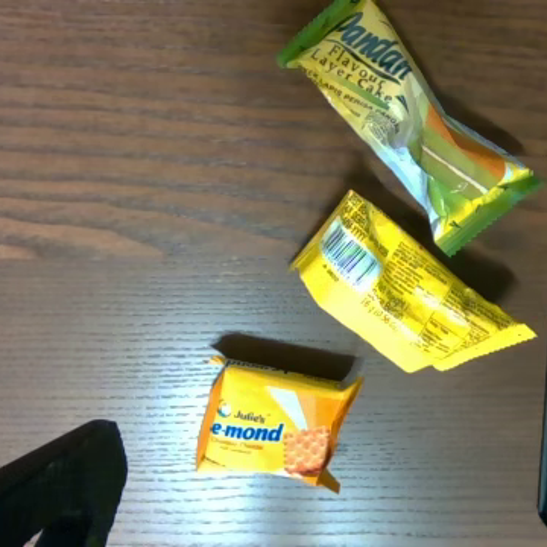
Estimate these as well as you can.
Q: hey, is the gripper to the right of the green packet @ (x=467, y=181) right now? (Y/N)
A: N
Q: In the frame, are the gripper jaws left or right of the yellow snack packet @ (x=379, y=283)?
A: left
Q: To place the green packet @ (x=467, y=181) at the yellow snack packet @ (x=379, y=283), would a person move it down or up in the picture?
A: down
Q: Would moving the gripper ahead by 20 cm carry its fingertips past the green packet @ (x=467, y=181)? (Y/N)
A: Y
